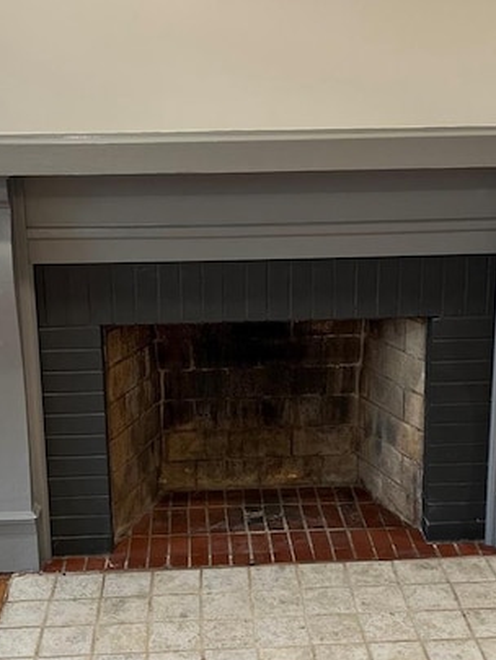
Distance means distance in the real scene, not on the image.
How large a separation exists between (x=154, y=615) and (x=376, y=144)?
1.41 metres

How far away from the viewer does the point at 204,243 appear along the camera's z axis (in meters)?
2.67

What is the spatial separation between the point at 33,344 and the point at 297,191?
0.87 meters

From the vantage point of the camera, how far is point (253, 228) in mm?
2668

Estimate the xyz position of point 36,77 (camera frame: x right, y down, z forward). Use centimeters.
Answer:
(-57, -68, 255)

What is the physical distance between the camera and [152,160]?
8.07ft

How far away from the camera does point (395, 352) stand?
3.10 meters

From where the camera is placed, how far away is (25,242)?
2.64m

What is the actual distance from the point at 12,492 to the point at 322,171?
1288mm

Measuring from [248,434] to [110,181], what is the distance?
1.15 meters

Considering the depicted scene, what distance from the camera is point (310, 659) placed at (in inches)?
93.2

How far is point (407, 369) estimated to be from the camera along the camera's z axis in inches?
119

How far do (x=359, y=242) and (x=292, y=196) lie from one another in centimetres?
24

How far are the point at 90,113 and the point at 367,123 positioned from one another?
76 centimetres

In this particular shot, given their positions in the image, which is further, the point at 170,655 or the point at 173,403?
the point at 173,403

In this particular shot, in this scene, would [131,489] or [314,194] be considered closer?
[314,194]

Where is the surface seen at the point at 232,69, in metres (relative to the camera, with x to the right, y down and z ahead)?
(-0.04, -0.70, 2.57)

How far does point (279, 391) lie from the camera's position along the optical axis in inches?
131

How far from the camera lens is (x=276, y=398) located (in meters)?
3.34

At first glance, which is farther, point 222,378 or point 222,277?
point 222,378

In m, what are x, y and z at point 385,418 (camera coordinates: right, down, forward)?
(0.47, 0.30, 3.19)
